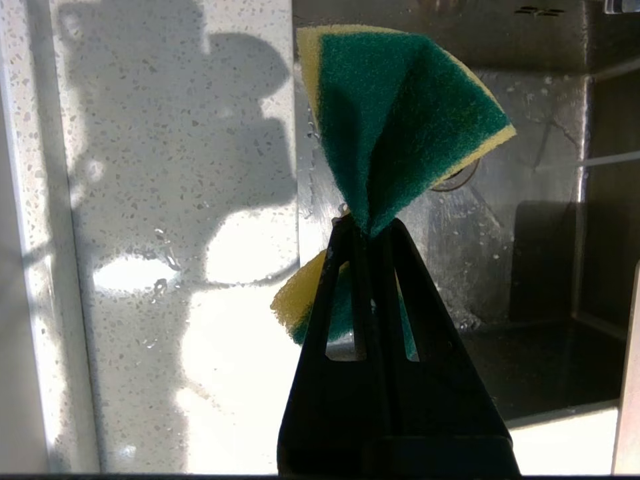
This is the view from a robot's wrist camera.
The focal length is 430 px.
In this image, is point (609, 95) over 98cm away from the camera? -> nope
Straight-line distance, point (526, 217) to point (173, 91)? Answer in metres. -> 0.506m
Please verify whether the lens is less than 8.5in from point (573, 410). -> nope
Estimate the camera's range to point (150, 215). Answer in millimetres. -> 300mm
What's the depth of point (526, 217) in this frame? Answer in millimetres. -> 608mm
